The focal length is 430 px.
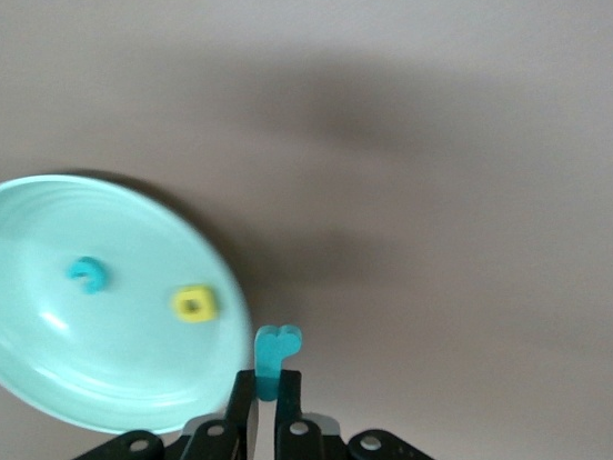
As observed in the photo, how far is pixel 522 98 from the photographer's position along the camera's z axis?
21.8 cm

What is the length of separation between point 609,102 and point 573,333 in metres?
0.142

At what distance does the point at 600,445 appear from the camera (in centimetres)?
31.0

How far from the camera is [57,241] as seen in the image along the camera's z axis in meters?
0.269

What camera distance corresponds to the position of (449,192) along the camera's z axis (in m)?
0.241

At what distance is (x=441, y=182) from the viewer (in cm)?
23.9

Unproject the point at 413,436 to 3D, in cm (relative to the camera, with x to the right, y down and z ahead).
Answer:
(8.0, 15.4, 32.1)

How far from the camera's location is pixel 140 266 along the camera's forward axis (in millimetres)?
271

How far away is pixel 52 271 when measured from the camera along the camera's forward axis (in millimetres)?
279

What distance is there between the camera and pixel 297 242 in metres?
0.260

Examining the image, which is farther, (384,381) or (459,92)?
(384,381)

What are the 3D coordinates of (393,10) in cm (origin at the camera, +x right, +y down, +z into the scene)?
(4.1, -10.4, 20.6)

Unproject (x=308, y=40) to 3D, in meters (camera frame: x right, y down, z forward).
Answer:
(0.001, -0.094, 0.214)

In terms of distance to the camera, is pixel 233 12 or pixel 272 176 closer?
pixel 233 12

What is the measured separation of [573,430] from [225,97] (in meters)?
0.324

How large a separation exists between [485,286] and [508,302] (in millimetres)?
19

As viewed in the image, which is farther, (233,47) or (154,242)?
(154,242)

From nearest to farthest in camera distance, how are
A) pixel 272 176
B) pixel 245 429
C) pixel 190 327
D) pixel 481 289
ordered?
pixel 245 429, pixel 272 176, pixel 481 289, pixel 190 327

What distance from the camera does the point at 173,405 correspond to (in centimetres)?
30.2

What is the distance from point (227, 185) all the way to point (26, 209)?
4.92 inches

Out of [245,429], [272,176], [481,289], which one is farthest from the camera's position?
[481,289]

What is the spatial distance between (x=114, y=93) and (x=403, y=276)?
7.72 inches

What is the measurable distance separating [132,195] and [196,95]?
2.49 inches
